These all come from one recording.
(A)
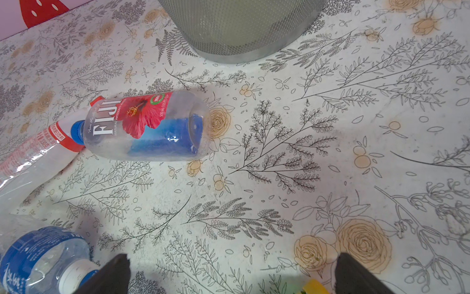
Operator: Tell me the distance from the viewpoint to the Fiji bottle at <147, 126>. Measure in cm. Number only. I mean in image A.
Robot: 20.0
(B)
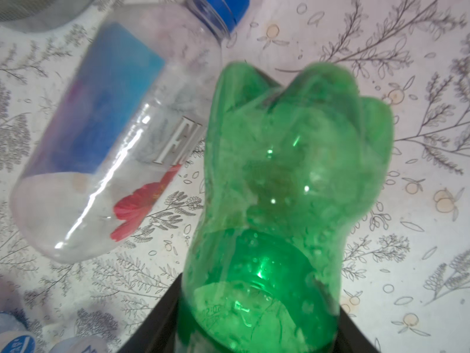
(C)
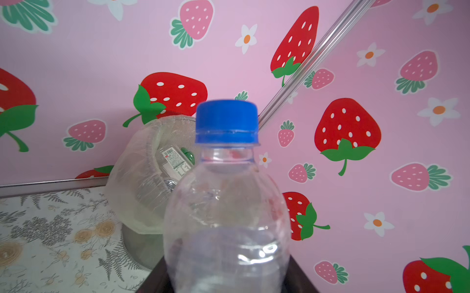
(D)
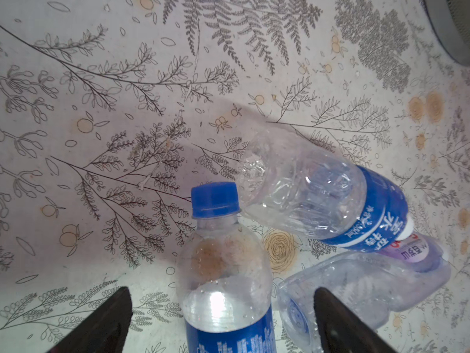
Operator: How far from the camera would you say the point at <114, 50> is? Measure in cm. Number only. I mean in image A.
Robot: 37.7
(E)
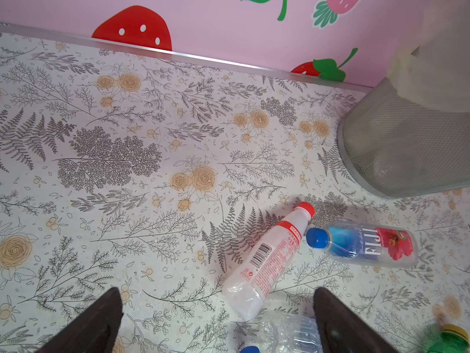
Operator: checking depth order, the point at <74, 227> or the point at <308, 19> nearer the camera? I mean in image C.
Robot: point at <74, 227>
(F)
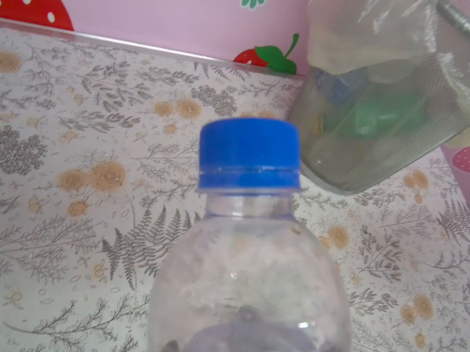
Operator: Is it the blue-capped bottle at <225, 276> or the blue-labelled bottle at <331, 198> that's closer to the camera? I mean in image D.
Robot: blue-capped bottle
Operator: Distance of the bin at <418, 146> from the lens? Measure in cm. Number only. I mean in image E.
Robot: 31.9
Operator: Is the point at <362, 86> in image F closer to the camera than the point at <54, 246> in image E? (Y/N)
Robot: N.
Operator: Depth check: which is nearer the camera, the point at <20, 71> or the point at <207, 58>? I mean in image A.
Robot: point at <207, 58>
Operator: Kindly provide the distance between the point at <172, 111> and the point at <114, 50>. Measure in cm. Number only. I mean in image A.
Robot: 27.2
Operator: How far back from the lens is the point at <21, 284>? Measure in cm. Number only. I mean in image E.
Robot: 23.4
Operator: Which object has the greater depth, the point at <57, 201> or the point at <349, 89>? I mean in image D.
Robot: point at <349, 89>
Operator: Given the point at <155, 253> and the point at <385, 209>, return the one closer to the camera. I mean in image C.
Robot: point at <155, 253>
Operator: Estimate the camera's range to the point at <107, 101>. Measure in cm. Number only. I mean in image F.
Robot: 43.1
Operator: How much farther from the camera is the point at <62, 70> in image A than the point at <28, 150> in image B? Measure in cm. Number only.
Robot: 20.5
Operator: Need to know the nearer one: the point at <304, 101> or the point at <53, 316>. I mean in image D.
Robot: point at <53, 316>
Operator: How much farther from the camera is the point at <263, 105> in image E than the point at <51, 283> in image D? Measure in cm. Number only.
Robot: 31.3
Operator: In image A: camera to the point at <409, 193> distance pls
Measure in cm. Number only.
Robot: 17.4
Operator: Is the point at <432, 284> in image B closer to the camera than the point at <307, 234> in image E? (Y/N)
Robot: Y.
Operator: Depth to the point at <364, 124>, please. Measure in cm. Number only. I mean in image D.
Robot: 22.2
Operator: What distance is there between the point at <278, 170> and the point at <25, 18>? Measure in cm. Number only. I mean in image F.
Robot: 57.5
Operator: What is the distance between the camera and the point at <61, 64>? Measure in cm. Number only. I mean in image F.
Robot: 44.1
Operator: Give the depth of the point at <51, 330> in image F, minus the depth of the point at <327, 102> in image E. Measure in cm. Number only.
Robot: -19.9
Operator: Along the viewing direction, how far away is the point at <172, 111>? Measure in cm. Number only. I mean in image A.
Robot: 19.8
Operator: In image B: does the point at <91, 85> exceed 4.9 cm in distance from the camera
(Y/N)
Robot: Y.
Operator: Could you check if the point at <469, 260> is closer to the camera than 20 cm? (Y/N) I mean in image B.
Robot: Y.
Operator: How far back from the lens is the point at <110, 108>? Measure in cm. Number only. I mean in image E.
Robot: 33.7
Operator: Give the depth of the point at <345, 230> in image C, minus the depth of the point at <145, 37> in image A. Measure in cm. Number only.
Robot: 15.9
